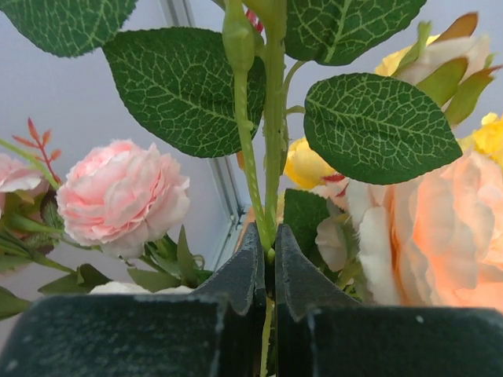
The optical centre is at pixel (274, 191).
1. What is the position of the pink bloom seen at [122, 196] expressed in the camera frame? Axes: x right, y down, z forward. Answer in cm.
[-8.4, 0.3, 18.7]
